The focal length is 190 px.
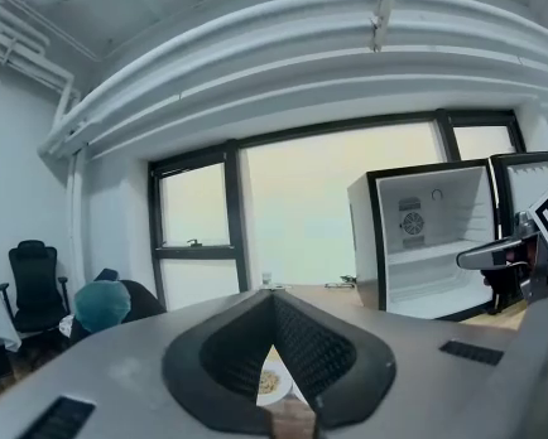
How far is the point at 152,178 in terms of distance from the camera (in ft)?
5.217

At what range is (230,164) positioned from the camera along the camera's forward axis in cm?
140.4

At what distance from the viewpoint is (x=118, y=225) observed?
1387 millimetres

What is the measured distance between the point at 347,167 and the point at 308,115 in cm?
45.8

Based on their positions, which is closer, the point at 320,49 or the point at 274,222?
the point at 320,49

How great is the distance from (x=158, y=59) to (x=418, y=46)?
1.490 meters

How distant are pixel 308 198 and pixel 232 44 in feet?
3.494

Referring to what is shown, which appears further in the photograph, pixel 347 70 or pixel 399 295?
pixel 347 70

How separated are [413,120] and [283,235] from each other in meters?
1.320

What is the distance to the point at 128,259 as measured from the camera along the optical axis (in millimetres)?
1361

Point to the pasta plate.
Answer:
(272,384)

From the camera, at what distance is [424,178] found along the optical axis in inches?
18.43

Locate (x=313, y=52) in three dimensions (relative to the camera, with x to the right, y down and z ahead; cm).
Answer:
(22.3, -88.6, 78.6)

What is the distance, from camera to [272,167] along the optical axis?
4.654 ft

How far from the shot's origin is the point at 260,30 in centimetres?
63.0

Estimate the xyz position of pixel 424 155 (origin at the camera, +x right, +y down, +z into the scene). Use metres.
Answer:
(1.118, -0.440, 1.152)

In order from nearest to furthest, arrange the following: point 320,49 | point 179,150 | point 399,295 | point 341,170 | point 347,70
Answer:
point 399,295, point 320,49, point 347,70, point 341,170, point 179,150

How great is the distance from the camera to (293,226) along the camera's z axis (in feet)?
4.538
